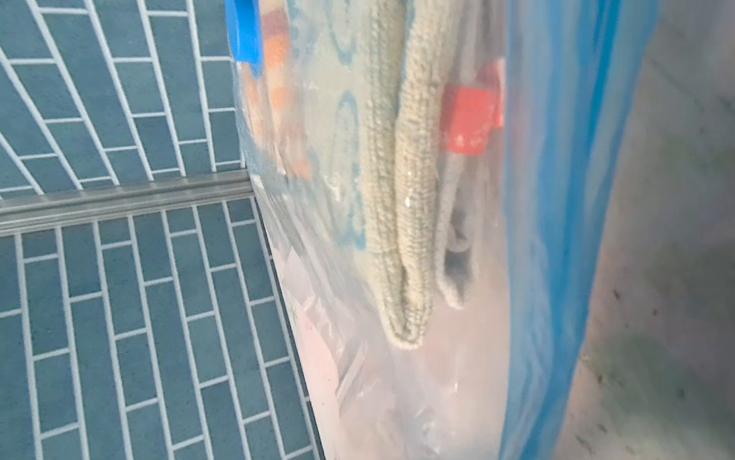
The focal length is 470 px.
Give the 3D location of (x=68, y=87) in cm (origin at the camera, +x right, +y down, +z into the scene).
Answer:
(-30.9, -14.4, 61.0)

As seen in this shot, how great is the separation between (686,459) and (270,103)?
0.874 ft

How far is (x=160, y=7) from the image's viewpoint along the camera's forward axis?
54.0cm

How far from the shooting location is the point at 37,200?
2.525 ft

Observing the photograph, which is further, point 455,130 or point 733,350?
point 455,130

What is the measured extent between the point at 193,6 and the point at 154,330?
1.361ft

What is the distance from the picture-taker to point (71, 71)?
0.59 m

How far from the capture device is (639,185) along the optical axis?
3.31 inches

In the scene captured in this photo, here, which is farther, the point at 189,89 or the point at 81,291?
the point at 81,291

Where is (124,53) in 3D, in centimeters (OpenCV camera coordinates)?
(-24.6, -17.5, 58.4)

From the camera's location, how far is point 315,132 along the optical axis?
227mm

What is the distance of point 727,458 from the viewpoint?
75 mm

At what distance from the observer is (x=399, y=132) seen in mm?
123

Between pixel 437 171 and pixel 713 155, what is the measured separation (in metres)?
0.07

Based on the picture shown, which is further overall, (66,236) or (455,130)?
(66,236)

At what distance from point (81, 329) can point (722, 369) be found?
79.2cm

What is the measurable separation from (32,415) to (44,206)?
0.26m

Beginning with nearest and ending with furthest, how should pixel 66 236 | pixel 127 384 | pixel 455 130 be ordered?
pixel 455 130
pixel 127 384
pixel 66 236

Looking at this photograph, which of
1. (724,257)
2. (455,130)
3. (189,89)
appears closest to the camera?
(724,257)

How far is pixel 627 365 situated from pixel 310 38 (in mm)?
168

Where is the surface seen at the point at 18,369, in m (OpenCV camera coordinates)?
(-0.411, 0.161, 0.707)

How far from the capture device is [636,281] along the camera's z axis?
89mm

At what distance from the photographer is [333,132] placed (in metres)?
0.20
